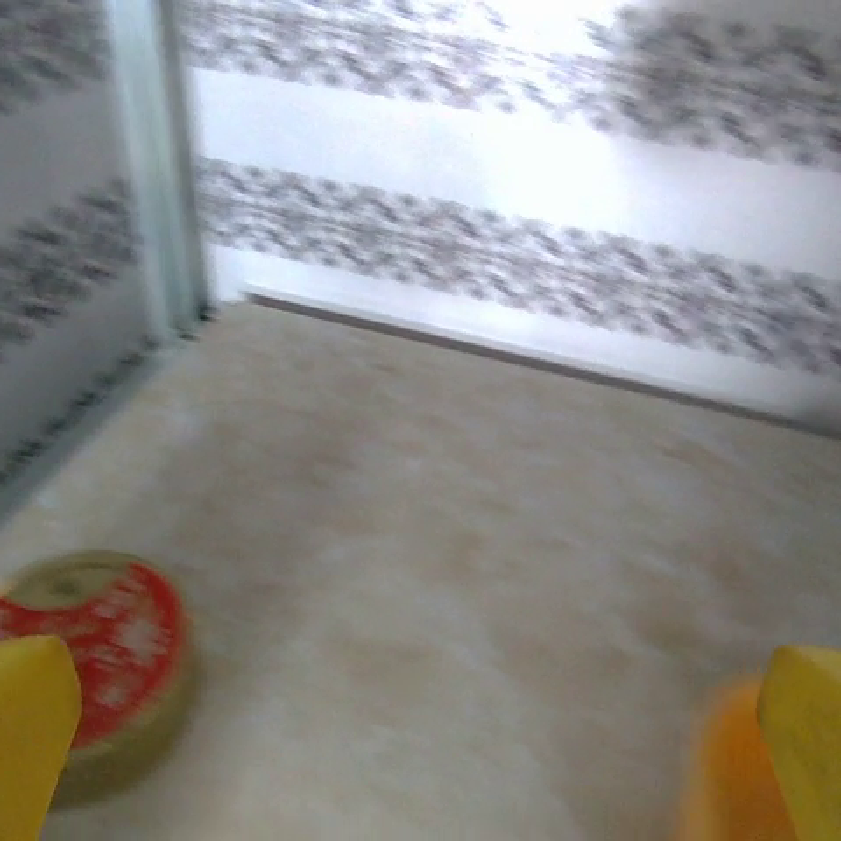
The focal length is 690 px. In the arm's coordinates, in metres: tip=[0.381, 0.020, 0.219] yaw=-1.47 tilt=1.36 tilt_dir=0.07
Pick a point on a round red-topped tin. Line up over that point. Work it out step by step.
Round red-topped tin: pixel (109, 640)
Spot straight below the gripper: below the image
Offset right in the image ~ -0.106 m
Offset up in the image ~ 0.110 m
Image right, in the arm's axes = (cos(yaw), sin(yaw)) = (cos(-1.47), sin(-1.47)) = (0.101, -0.995)
Image up, in the arm's axes = (-sin(yaw), cos(yaw)) = (0.995, 0.101)
Move = offset right * image right + offset up * image up = -0.106 * (0.101, -0.995) + 0.110 * (0.995, 0.101) = (0.099, 0.117) m
New position = tip + move = (0.381, 0.020) + (0.099, 0.117) = (0.480, 0.137) m
Distance to move = sqrt(0.099**2 + 0.117**2) = 0.153 m
Lined up before the move (within 0.02 m)? 0.153 >= 0.02, so no
